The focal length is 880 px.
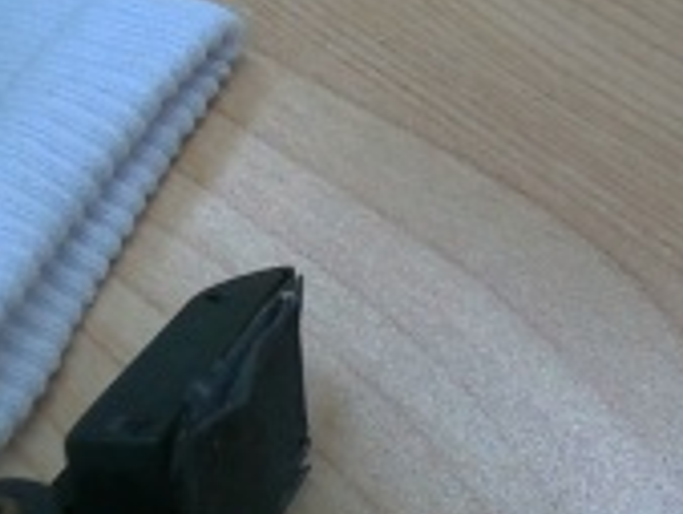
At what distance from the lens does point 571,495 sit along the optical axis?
0.328ft

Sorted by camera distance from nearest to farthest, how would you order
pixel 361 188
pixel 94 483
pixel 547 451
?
pixel 94 483 → pixel 547 451 → pixel 361 188

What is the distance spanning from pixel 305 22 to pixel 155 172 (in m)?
0.033

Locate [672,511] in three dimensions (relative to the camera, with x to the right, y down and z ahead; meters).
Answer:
(0.039, 0.030, 0.097)

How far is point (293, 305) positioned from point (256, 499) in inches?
0.77

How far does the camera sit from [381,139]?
127 millimetres

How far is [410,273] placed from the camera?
0.117m

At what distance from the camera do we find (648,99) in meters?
0.122

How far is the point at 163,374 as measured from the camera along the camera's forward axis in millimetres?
74

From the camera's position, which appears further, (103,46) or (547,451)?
(103,46)

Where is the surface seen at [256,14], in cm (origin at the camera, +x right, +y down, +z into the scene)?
(-1.2, -3.7, 14.1)

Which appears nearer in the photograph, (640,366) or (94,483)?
(94,483)

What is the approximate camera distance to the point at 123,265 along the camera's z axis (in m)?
0.125

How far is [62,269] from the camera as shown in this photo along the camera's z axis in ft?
0.390

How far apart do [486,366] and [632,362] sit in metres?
0.018

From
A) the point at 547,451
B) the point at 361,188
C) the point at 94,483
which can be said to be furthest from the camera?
the point at 361,188

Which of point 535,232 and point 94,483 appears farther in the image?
point 535,232

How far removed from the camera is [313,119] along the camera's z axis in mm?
131

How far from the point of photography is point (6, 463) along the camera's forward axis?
11.5cm

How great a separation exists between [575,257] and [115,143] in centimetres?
6.2

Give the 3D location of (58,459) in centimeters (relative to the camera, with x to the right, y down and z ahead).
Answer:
(-3.3, 2.5, 11.4)

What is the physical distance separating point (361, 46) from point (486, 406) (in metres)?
0.059
